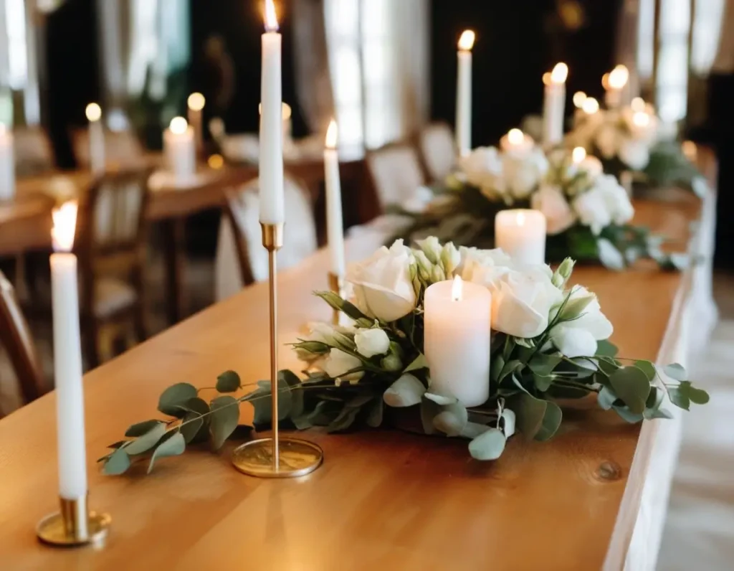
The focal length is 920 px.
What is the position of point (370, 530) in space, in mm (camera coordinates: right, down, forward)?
(3, 230, 863)

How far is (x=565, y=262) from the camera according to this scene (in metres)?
1.14

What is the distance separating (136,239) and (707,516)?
203 cm

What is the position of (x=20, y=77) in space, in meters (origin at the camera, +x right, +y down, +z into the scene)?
(-2.09, -1.25, 5.53)

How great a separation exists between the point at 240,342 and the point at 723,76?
5.05 m

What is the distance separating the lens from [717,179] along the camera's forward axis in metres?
5.82

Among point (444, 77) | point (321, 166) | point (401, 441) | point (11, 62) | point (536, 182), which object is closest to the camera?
point (401, 441)

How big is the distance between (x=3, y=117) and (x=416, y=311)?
16.3 ft

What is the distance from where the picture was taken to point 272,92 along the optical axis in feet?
2.93

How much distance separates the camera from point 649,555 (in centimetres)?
159

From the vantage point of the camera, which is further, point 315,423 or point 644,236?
point 644,236

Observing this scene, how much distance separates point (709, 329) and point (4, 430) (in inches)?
143

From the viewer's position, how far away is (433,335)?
104 cm

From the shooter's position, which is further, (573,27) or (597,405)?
(573,27)

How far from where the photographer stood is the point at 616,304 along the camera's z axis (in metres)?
1.68

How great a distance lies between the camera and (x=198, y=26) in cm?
625

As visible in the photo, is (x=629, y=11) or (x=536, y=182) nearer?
(x=536, y=182)

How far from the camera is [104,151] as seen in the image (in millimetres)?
4727

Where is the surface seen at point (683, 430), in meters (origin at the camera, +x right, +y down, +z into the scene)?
(1.01, 0.47, 2.94)

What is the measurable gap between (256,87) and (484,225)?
4596 mm

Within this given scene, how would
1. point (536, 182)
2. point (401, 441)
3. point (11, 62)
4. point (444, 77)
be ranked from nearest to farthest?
point (401, 441), point (536, 182), point (11, 62), point (444, 77)

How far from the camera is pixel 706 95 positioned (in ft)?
19.0

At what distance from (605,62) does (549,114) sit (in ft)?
12.4
